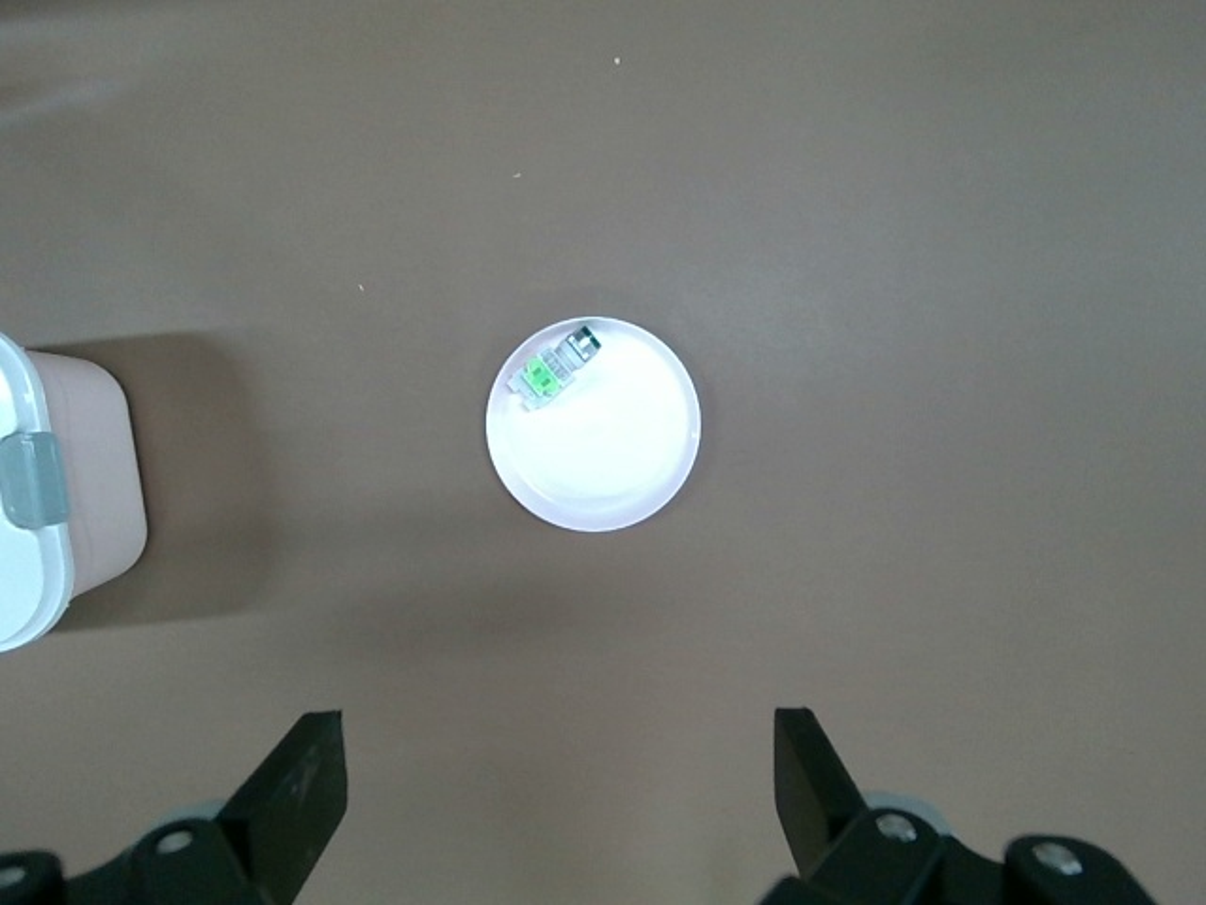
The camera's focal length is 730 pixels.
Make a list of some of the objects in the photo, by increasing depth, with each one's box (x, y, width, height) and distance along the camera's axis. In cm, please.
white plastic container: [0, 334, 147, 318], 53.8 cm
white round plate: [486, 317, 215, 215], 64.4 cm

